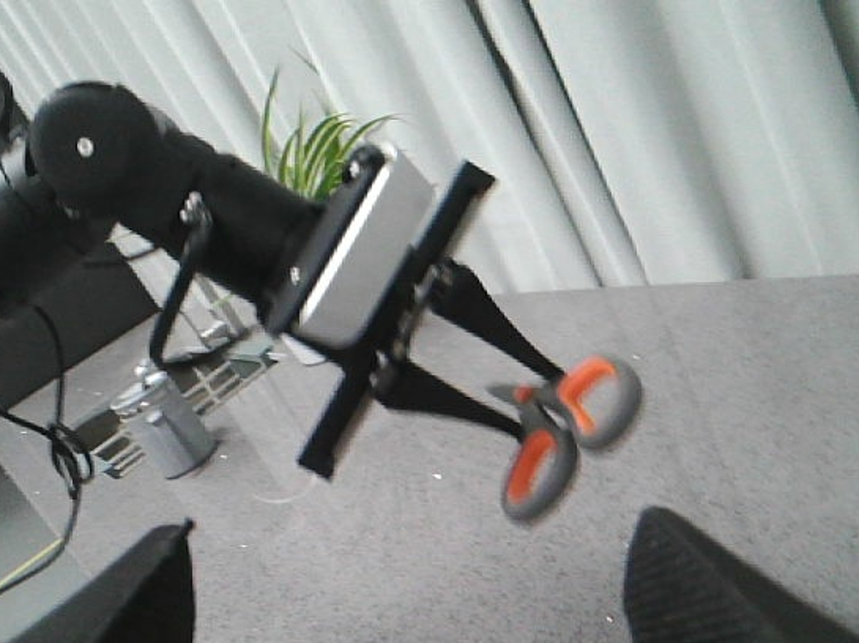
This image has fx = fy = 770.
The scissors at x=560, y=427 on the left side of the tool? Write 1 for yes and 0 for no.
0
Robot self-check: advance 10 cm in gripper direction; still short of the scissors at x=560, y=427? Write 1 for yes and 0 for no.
1
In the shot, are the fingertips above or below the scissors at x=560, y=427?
below
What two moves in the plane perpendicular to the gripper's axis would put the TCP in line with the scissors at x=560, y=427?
right by 6.7 cm; down by 7.4 cm
